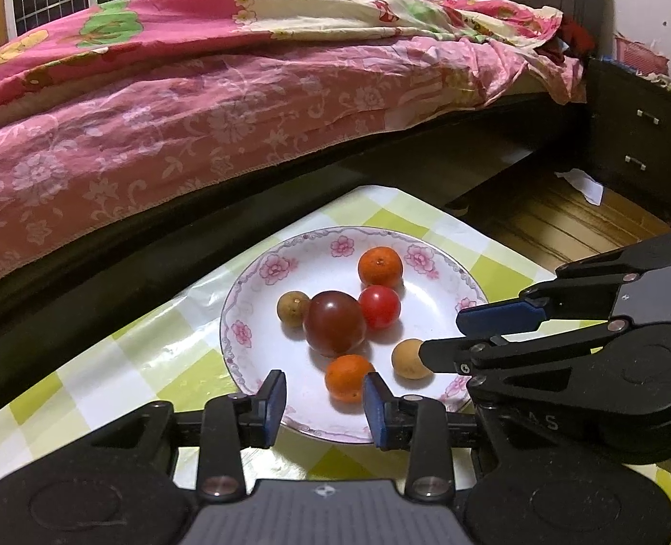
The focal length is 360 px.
<question>is point (489,139) behind point (262,420) depth-wise</question>
<answer>Yes.</answer>
<question>Farther one, point (321,465) or point (282,525)?</question>
<answer>point (321,465)</answer>
<question>Estimate the real-world distance between point (489,139) and point (282,525). (in m) Roughly is fine.</question>
<answer>0.68</answer>
<question>i need the depth for point (130,429)
(in m) Roughly is fine.</question>
<answer>0.08</answer>
<question>How much further from the camera does point (36,161) appear to be than point (478,435)? (in m) Roughly is fine.</question>
<answer>0.09</answer>
